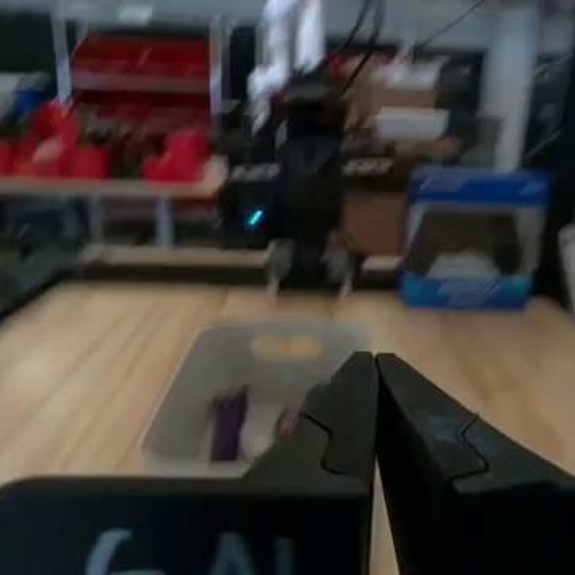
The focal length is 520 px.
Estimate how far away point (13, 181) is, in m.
2.34
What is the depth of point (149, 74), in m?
4.15
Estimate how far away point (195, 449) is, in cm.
38.1
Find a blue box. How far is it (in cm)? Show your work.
Location: (478, 210)
Edge pixels: (469, 307), (481, 170)
Span in the image = √((481 - 469)² + (307 - 170)²) = 138 px
Physical span ≈ 18.8 cm
Distance from the camera = focal length × physical span / span in the image = 520 × 18.8 / 138 = 70.8 cm
